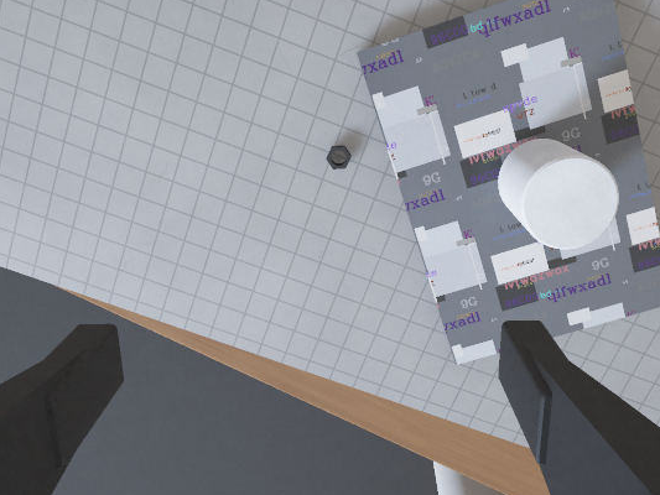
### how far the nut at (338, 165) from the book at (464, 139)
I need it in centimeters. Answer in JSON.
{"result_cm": 7.5}

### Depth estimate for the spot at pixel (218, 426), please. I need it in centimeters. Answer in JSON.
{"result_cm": 122.5}

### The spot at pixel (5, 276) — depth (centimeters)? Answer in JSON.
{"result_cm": 114.9}

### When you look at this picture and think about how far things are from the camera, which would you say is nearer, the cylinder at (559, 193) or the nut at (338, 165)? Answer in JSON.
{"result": "cylinder"}

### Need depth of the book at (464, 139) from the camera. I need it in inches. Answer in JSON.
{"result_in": 13.8}

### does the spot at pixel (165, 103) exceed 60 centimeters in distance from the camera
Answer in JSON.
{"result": false}

